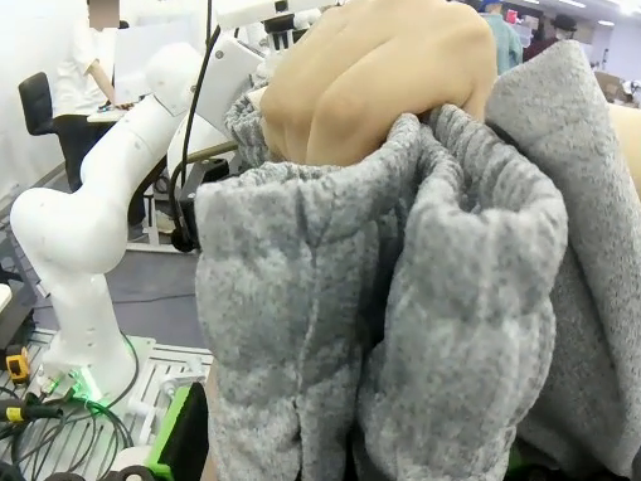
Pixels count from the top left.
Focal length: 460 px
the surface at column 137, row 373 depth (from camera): 834 mm
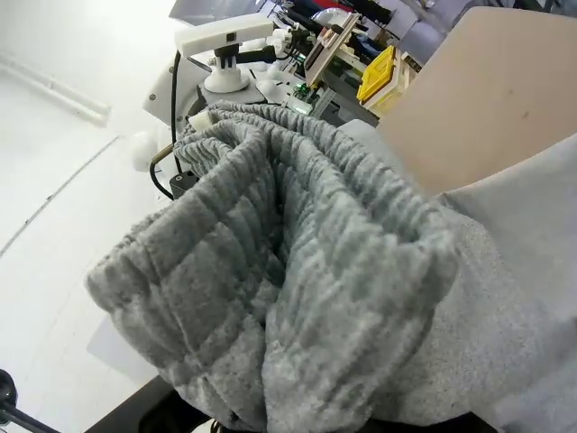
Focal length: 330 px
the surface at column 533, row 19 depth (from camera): 329 mm
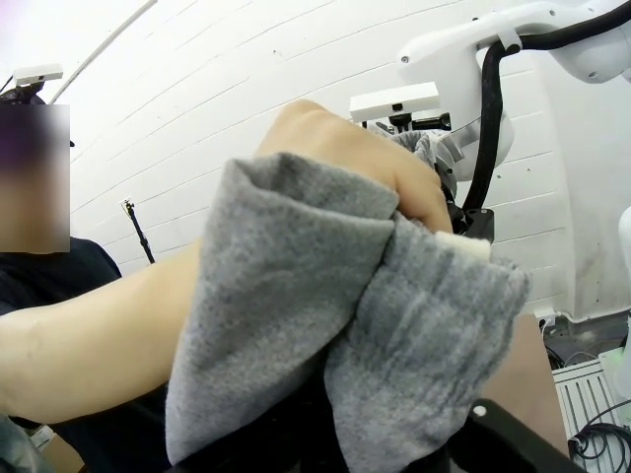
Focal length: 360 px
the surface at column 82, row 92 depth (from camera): 1591 mm
